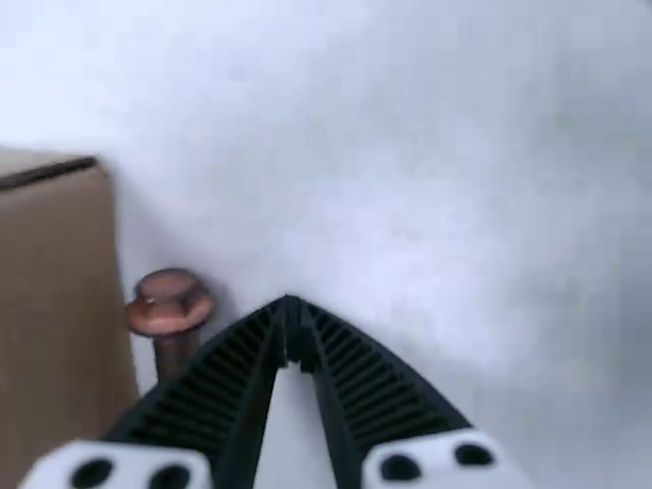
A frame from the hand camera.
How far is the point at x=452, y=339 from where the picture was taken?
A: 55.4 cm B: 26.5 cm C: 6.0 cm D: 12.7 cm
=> D
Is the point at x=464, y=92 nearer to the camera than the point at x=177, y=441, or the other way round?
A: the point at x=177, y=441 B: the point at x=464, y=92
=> A
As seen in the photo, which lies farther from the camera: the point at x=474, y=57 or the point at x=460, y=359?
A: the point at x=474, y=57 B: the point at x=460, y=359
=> B
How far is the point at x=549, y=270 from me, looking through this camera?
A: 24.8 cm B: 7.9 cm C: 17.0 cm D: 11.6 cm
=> D
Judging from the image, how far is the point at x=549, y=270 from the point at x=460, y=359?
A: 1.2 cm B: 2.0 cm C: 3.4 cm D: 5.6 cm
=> C
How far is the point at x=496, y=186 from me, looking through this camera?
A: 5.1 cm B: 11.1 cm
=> B
